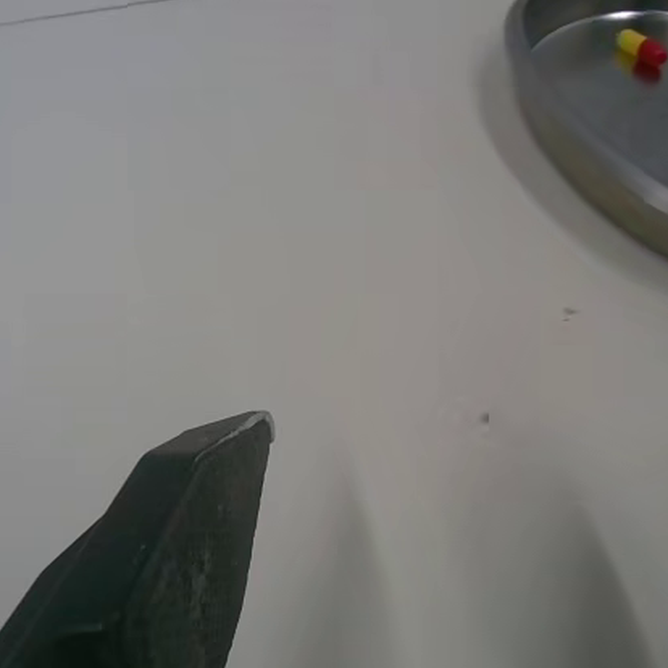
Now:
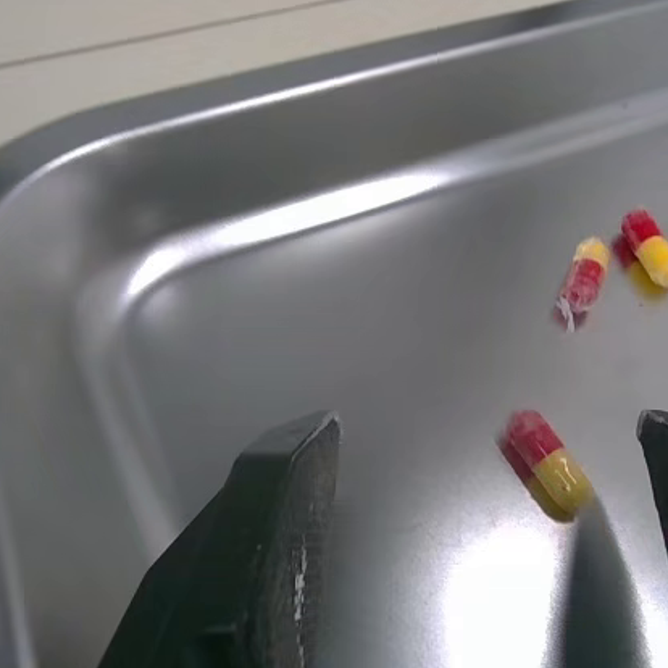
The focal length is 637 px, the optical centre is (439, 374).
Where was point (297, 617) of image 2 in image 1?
on the gripper
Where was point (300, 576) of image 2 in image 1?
on the gripper
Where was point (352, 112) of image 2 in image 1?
out of view
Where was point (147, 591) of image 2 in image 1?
on the gripper
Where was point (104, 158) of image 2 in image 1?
out of view
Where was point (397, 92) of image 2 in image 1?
out of view
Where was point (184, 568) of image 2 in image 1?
on the gripper
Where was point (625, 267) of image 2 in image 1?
out of view
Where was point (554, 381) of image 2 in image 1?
out of view
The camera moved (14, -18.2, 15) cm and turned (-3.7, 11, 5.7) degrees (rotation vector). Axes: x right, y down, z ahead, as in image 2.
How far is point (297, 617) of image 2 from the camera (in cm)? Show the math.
Same point in image 1: it moves with the camera, so can't triangulate
Estimated depth ≈ 8.1 cm
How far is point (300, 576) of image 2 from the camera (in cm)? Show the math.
Same point in image 1: it moves with the camera, so can't triangulate
Estimated depth ≈ 8.5 cm
